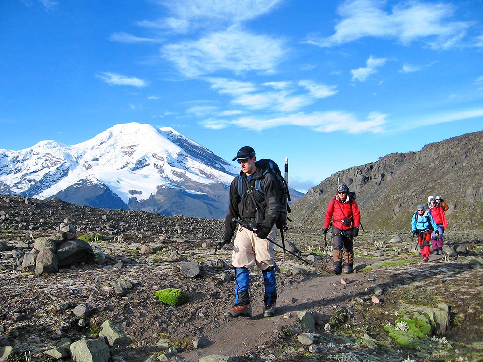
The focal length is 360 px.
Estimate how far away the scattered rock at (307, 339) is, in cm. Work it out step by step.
Edge pixels: (297, 339), (314, 339)
Physical size ≈ 29.5 cm
Apparent size = 314 − 297 = 17 px
Distance = focal length × physical size / apparent size = 360 × 29.5 / 17 = 624.7 cm
